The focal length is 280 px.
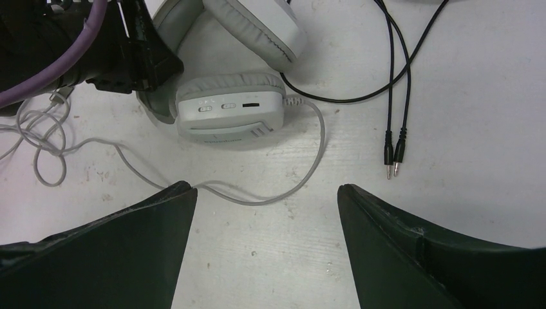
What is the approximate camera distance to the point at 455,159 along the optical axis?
259mm

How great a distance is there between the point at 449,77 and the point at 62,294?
314 millimetres

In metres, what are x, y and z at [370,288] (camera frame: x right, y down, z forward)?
(0.037, 0.050, 0.103)

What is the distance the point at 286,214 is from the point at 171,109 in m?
0.192

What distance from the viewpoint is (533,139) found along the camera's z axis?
9.44 inches

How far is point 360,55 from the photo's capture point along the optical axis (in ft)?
0.960

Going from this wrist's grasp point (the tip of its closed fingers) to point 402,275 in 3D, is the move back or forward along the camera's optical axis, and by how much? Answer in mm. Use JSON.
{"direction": "back", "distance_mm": 71}

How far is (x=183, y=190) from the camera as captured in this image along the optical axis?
13.1 cm

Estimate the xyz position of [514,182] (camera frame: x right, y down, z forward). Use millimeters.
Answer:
(214, 25, 243)

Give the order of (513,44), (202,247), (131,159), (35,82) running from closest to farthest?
(35,82)
(513,44)
(202,247)
(131,159)

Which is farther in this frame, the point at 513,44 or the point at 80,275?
the point at 513,44

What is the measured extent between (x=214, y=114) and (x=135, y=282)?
17.7 centimetres

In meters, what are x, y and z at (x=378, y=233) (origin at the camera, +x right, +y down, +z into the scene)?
(0.037, 0.027, 0.096)

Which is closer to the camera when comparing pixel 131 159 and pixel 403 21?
pixel 403 21

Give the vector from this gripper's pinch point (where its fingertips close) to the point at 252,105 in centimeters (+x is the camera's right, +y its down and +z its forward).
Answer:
(-1.3, -6.1, 9.5)

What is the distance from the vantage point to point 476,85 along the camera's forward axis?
0.840 ft

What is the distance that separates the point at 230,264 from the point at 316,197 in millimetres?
131

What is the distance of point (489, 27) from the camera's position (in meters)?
0.255

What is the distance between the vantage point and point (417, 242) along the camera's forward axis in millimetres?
71

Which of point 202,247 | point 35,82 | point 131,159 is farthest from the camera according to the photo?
point 131,159

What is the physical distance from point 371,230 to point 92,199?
432 millimetres

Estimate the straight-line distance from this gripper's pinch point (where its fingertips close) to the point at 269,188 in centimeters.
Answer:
17.1

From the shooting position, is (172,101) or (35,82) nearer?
(35,82)

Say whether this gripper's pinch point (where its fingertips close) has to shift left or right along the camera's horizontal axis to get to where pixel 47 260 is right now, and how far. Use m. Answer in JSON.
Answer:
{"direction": "left", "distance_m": 0.039}

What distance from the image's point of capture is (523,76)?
0.803 feet

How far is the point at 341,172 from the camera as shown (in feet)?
0.961

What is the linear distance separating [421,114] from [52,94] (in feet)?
1.704
